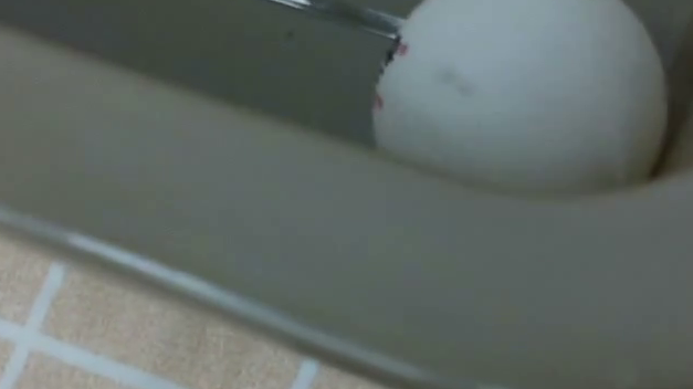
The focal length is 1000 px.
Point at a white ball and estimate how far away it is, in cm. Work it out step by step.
Position in the image: (521, 87)
Opposite edges: (397, 47), (666, 109)
Size in pixels = √((666 - 397)² + (109 - 47)²) = 276 px
Real size ≈ 3.5 cm
Depth = focal length · real size / size in pixels = 1000 · 3.5 / 276 = 12.7 cm
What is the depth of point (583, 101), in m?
0.12
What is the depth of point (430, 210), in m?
0.07
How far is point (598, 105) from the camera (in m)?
0.12
